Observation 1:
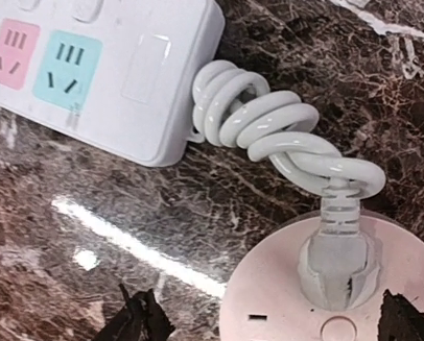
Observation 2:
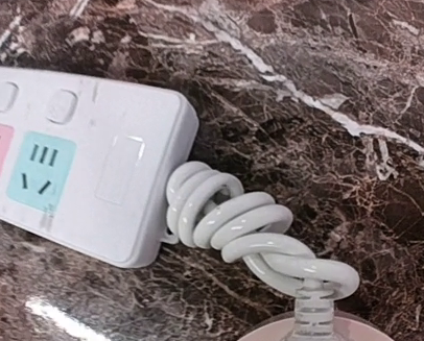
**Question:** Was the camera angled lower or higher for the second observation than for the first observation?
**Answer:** higher

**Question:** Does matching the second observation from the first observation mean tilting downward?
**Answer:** no

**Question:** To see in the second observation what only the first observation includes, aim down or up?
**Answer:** down

